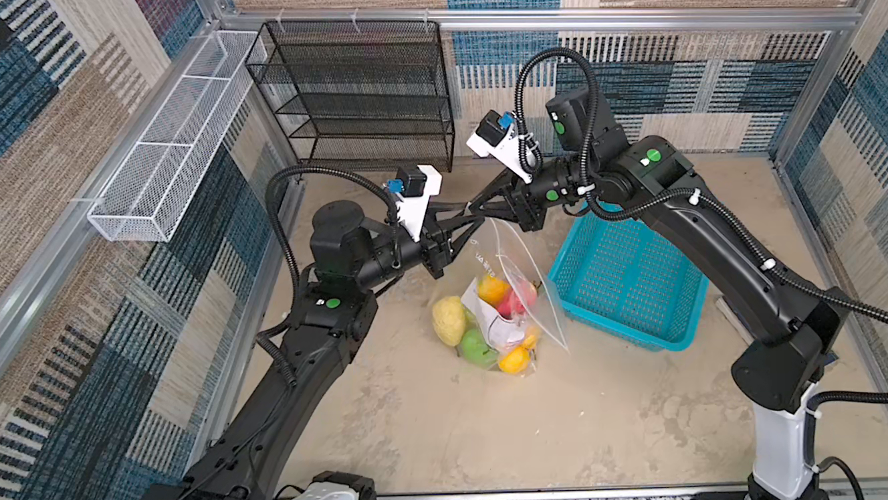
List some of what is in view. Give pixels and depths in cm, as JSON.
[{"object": "black wire mesh shelf", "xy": [336, 88], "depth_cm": 110.6}]
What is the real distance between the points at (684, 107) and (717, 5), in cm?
25.3
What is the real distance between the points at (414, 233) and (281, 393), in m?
0.233
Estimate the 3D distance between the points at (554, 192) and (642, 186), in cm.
12.9
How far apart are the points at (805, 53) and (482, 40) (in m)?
0.671
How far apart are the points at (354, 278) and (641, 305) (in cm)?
60.0
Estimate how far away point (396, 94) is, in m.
1.121
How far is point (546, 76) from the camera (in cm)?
109.6
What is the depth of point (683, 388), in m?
0.879
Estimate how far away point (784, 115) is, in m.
1.183
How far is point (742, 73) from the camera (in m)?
1.093
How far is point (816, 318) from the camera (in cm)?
52.7
